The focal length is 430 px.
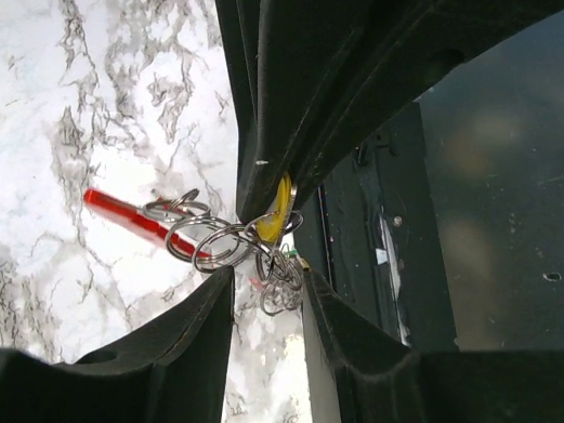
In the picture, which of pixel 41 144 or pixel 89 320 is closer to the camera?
pixel 89 320

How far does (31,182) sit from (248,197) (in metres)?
0.338

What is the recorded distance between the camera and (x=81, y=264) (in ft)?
1.236

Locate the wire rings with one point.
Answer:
(219, 247)

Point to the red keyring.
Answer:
(120, 207)

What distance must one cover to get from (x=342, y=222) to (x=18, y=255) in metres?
0.302

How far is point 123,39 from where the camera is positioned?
0.434 m

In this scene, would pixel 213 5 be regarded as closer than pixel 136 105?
No

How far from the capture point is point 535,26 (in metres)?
0.555

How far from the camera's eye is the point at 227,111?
439 mm

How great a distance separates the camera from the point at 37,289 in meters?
0.365

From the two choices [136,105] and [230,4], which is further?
[136,105]

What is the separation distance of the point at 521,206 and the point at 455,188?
8.6cm

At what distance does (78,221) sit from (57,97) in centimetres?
12.3

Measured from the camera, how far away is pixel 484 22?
73 millimetres

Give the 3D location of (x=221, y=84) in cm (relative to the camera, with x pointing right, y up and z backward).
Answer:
(-6.3, 13.1, -44.5)

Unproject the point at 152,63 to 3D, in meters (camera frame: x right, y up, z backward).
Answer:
(-0.132, 0.150, -0.434)

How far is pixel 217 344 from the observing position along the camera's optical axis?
0.373ft

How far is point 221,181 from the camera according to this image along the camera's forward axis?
42.1 centimetres
